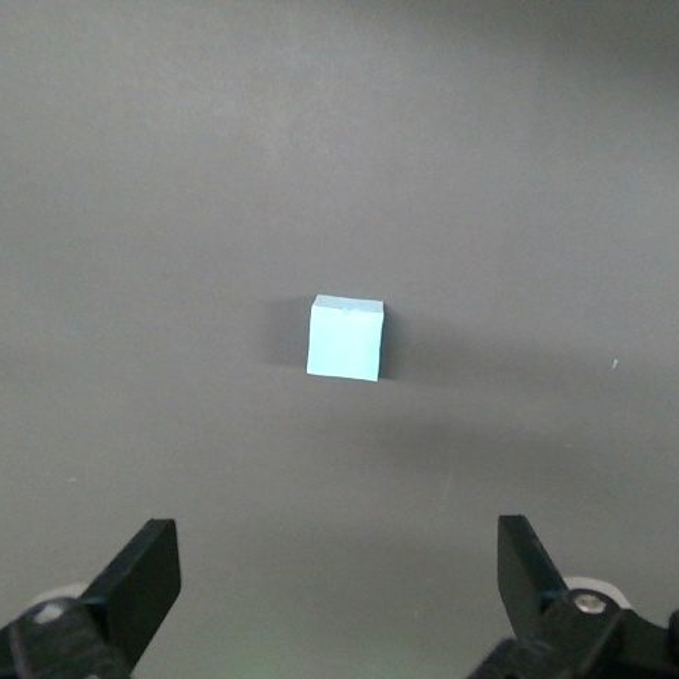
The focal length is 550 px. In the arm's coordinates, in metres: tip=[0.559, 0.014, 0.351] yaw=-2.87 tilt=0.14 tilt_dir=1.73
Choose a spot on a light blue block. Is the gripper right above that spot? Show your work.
Light blue block: at (347, 326)
Spot straight below the gripper: (367, 342)
Gap right in the picture ≈ -0.017 m
Gap up in the picture ≈ 0.014 m
Picture right, in the arm's axes = (cos(yaw), sin(yaw)) = (cos(-2.87), sin(-2.87)) = (-0.963, -0.268)
Picture up, in the arm's axes = (-sin(yaw), cos(yaw)) = (0.268, -0.963)
Move = gap right * picture right + gap up * picture up = -0.017 * (-0.963, -0.268) + 0.014 * (0.268, -0.963) = (0.020, -0.009) m
New position = tip + move = (0.559, 0.014) + (0.020, -0.009) = (0.579, 0.005) m
Distance to move = sqrt(0.020^2 + (-0.009)^2) = 0.022 m
Lined up (within 0.02 m)? 0.022 >= 0.02, so no
